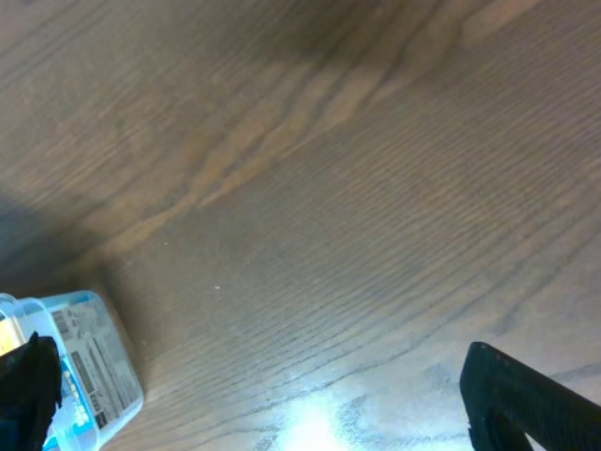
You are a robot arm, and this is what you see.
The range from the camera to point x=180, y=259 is 0.320 m.
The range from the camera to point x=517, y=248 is 0.281 m.
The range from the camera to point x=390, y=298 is 0.294 m.
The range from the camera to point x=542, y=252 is 0.278 m.
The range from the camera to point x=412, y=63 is 0.289 m.
